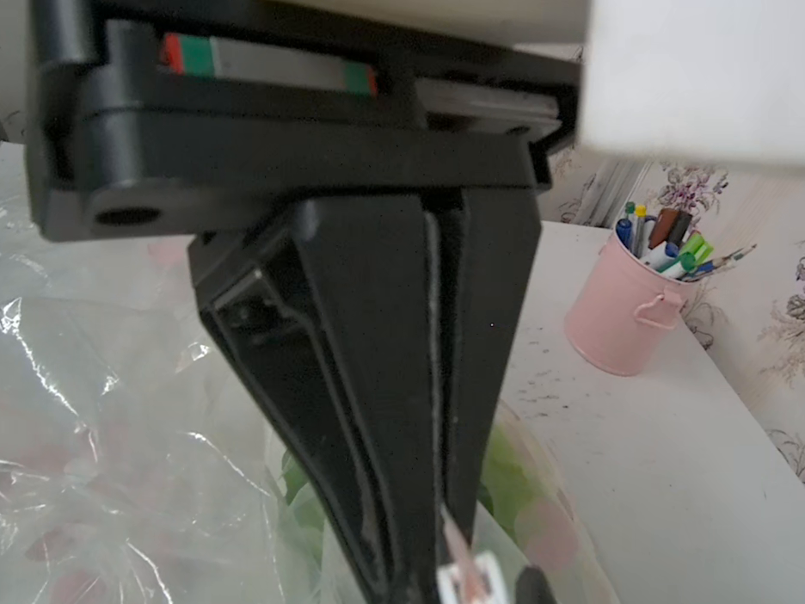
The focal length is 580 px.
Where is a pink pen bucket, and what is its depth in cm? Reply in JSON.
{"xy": [622, 316], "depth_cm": 54.5}
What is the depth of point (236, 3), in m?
0.084
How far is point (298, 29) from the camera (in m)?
0.088
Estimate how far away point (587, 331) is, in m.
0.572
